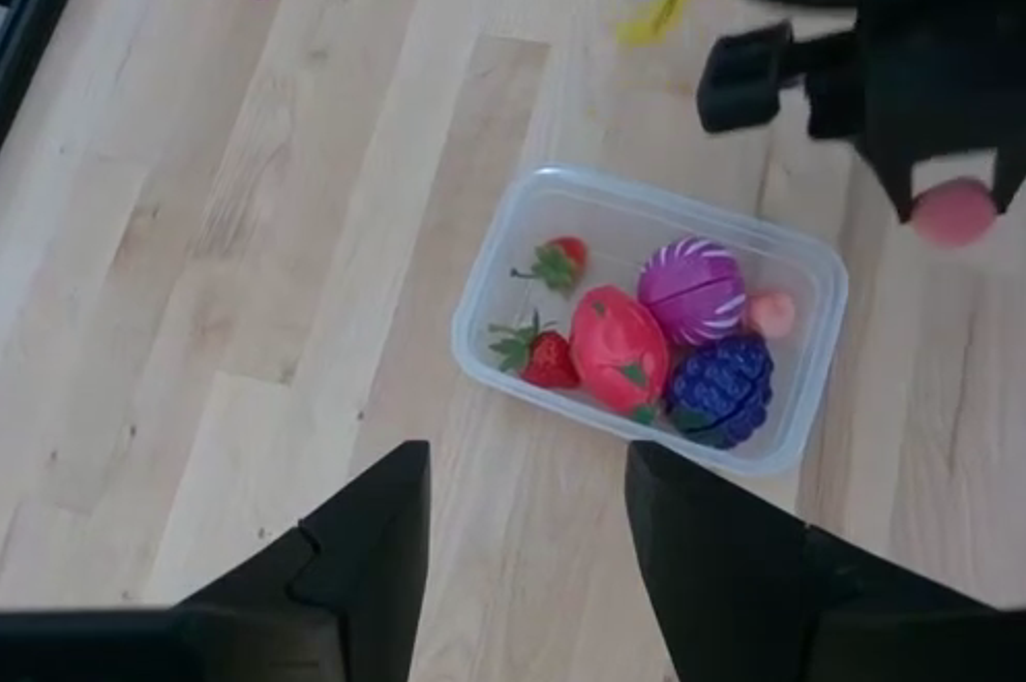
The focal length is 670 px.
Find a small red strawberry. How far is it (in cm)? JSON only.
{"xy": [561, 257], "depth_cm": 37.2}
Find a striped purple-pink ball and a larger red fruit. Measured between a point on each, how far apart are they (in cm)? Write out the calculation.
Striped purple-pink ball: at (689, 284), depth ≈ 32.6 cm
Larger red fruit: at (621, 350), depth ≈ 31.9 cm
Gap across the image ≈ 4.8 cm
Depth gap = 32.6 − 31.9 = 0.7 cm
Total distance = √(gap across the image² + depth gap²) = √(4.8² + 0.7²) = 4.9 cm
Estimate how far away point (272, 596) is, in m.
0.059
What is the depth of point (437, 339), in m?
0.385
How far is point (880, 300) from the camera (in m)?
0.363
